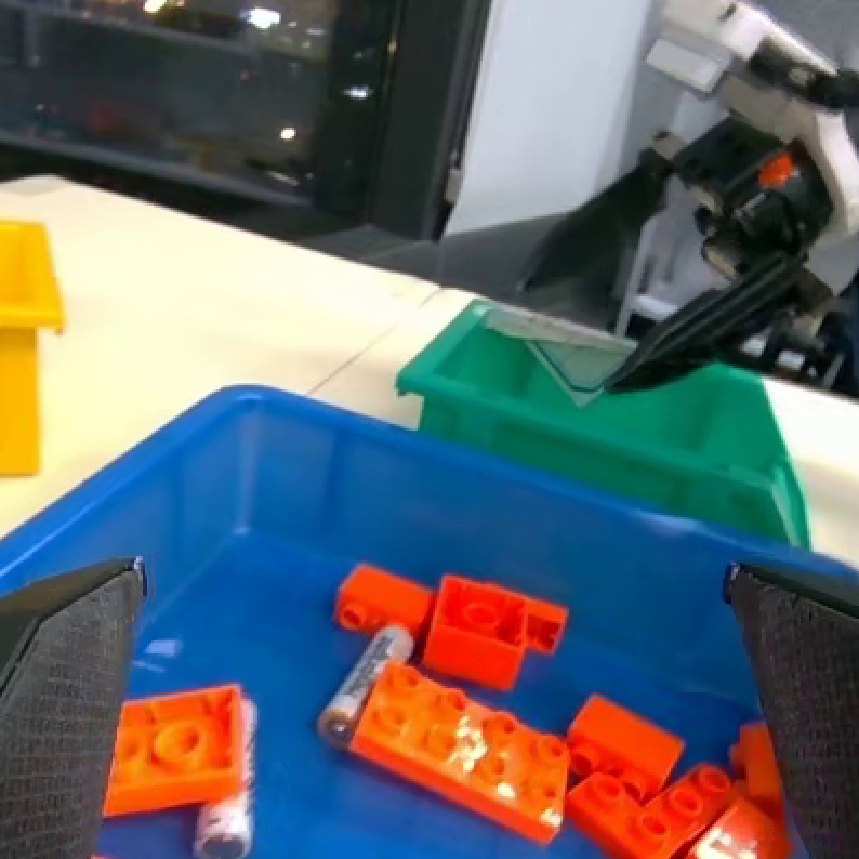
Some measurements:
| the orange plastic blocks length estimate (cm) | 5.9 |
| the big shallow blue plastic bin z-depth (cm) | 30.0 |
